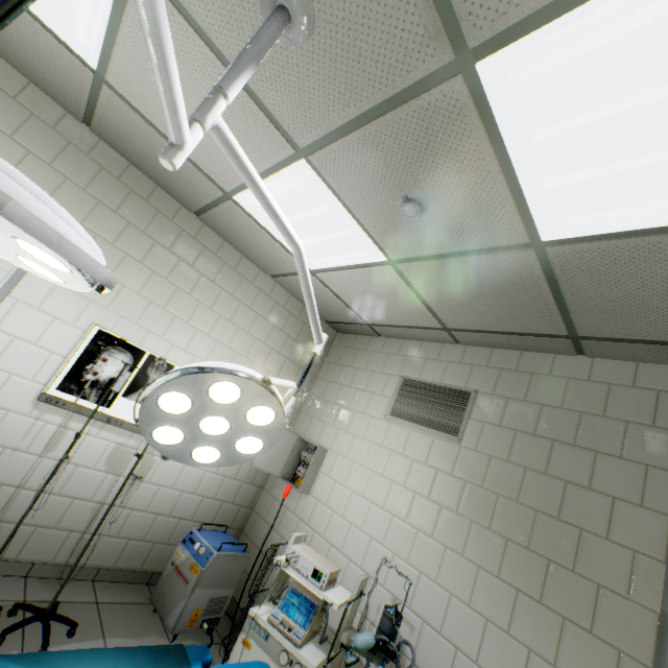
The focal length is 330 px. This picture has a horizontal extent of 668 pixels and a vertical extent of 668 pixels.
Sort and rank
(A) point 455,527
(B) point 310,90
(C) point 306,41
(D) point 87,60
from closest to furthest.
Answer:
(C) point 306,41 < (B) point 310,90 < (D) point 87,60 < (A) point 455,527

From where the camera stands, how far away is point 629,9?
93cm

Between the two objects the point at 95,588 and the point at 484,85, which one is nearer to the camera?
the point at 484,85

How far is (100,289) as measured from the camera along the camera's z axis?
1004 millimetres

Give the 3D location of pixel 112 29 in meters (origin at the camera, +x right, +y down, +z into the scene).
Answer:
(-1.17, -1.60, 1.76)

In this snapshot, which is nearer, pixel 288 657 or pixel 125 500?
pixel 288 657

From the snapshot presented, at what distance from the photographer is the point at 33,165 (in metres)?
2.52

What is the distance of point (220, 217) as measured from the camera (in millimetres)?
3102

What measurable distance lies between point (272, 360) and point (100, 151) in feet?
8.27

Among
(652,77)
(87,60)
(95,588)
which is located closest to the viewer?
(652,77)

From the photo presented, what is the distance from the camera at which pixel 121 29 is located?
1720 mm

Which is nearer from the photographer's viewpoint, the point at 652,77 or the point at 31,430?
the point at 652,77

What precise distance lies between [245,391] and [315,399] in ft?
9.64

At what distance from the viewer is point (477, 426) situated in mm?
2811

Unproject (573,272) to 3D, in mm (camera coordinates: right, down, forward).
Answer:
(1339, -341, 1867)

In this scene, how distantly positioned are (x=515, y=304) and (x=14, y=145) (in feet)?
12.5

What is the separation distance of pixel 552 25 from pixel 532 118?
0.95ft

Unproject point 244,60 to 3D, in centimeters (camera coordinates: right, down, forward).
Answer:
(-31, -96, 117)

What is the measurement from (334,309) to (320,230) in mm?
1460

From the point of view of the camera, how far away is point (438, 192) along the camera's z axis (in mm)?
1773

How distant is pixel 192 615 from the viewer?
108 inches

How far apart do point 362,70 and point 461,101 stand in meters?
0.43

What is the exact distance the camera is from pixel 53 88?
7.95ft
